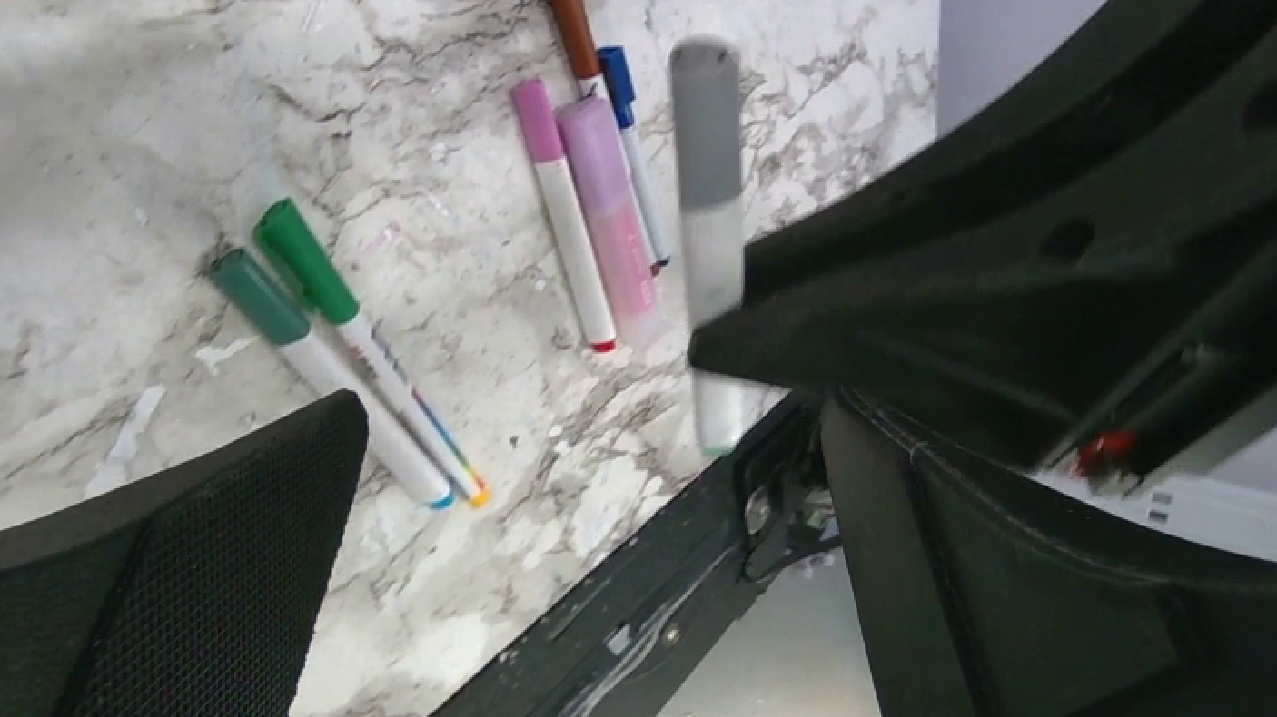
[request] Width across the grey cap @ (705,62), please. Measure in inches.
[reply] roughly 0.5 in
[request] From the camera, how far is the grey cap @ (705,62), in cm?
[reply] 13.1 cm from the camera.
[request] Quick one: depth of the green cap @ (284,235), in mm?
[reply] Roughly 227 mm from the viewpoint.
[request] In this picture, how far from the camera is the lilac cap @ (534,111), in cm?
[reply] 29.9 cm, roughly.
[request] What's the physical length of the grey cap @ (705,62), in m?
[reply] I'd guess 0.030 m.
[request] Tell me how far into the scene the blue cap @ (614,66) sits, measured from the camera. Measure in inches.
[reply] 12.7 in from the camera.
